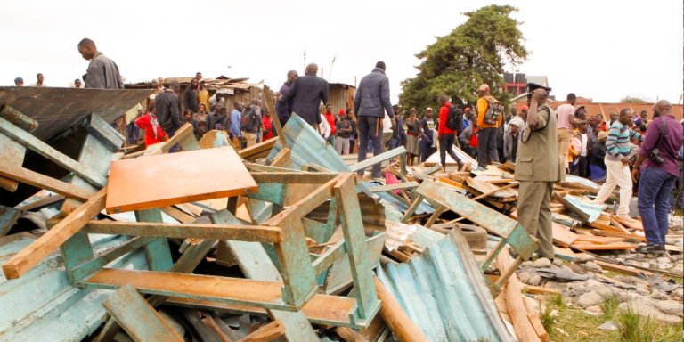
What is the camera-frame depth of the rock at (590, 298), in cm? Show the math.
Edge pixels: (577, 303), (602, 297)
Physical span parallel to the image plane ≈ 25.6 cm
Span in the image = √((602 − 577)² + (303 − 297)²) = 26 px
Focal length ≈ 520 px
Distance from the camera = focal length × physical span / span in the image = 520 × 25.6 / 26 = 512.0 cm
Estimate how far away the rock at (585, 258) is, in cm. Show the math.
Edge pixels: (576, 258), (595, 258)
Physical span parallel to the image plane ≈ 25.1 cm
Span in the image = 595 − 576 = 19 px
Distance from the camera = focal length × physical span / span in the image = 520 × 25.1 / 19 = 686.9 cm
